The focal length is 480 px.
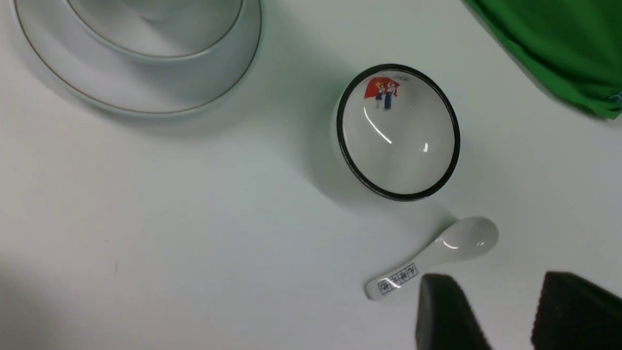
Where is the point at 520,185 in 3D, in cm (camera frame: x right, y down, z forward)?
(22.9, 1.2, 52.1)

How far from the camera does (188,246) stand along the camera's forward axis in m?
0.373

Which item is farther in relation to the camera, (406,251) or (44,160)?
(406,251)

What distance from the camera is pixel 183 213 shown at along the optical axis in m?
0.376

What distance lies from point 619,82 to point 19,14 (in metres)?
0.575

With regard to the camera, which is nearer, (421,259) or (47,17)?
(47,17)

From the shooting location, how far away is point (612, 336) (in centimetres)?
9.5

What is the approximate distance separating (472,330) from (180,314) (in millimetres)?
312

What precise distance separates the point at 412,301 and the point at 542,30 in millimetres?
330

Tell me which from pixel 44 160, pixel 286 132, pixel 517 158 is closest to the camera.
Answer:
pixel 44 160

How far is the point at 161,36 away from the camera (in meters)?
0.376

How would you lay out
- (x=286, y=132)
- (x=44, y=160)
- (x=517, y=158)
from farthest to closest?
1. (x=517, y=158)
2. (x=286, y=132)
3. (x=44, y=160)

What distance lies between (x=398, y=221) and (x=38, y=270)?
0.975 feet

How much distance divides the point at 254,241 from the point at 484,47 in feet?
1.118

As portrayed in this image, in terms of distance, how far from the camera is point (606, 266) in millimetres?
551

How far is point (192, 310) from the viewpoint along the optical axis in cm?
36.7

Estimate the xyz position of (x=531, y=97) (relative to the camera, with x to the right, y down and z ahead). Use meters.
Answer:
(0.253, -0.088, 0.550)

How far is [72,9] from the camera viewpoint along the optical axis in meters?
0.323

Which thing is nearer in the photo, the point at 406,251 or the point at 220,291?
the point at 220,291

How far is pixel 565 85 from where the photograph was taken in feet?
1.839

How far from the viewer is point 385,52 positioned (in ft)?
1.575

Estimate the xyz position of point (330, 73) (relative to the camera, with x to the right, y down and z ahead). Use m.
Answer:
(0.018, -0.095, 0.451)

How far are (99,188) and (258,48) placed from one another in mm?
178
